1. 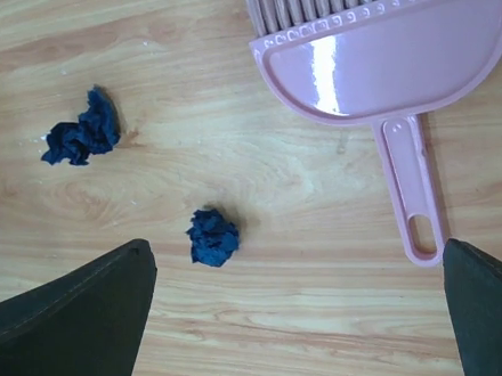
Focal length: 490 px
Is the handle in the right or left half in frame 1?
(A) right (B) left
(A)
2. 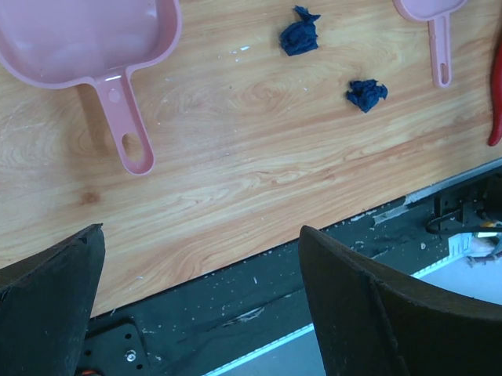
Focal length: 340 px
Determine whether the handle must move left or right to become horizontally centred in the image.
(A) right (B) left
(A)
